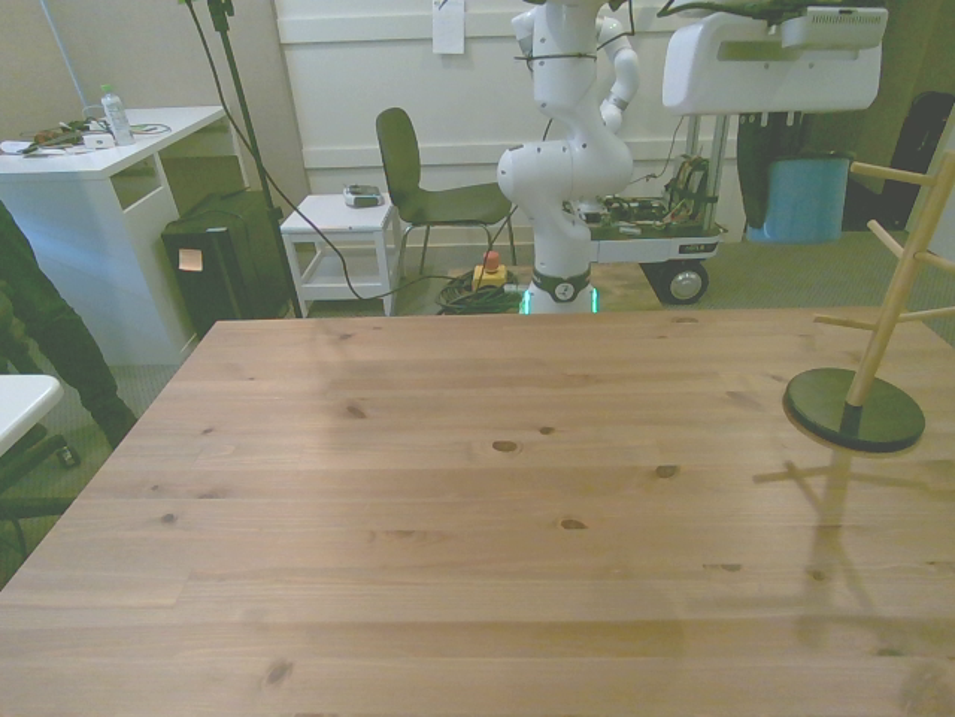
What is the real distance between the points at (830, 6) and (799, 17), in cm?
3.2
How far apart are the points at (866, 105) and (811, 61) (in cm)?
7.4
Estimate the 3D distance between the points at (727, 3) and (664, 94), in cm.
7.7
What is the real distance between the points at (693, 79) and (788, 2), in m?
0.091
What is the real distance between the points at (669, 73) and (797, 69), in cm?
10.9
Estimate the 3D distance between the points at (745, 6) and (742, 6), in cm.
0.3
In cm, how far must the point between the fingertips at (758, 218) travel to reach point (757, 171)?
4.8
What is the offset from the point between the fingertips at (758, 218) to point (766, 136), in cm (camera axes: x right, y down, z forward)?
-1.0, -6.4, -3.5
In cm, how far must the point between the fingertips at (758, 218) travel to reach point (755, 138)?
7.5
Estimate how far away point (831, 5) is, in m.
0.473
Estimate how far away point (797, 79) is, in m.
0.499
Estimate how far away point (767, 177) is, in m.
0.527
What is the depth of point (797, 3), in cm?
46.4
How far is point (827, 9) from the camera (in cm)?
48.5
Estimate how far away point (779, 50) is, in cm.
48.9
